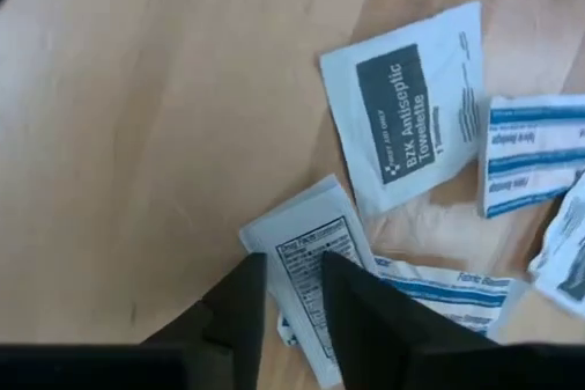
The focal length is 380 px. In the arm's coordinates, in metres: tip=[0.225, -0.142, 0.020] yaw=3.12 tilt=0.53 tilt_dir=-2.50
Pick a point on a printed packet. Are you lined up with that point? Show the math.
Printed packet: at (306, 259)
Going straight down, the gripper lands at: (294, 271)
Gap right in the image ≈ 0.004 m
Gap up in the image ≈ 0.003 m
Image right, in the arm's axes = (cos(yaw), sin(yaw)) = (cos(3.12), sin(3.12)) = (-1.000, 0.022)
Image up, in the arm's axes = (-sin(yaw), cos(yaw)) = (-0.022, -1.000)
Move = gap right × image right + gap up × image up = 0.004 × (-1.000, 0.022) + 0.003 × (-0.022, -1.000) = (-0.004, -0.003) m
New position = tip + move = (0.225, -0.142) + (-0.004, -0.003) = (0.221, -0.145) m
Length of the move = √((-0.004)² + (-0.003)²) = 0.005 m
Lined up (within 0.02 m)? 0.005 < 0.02, so yes
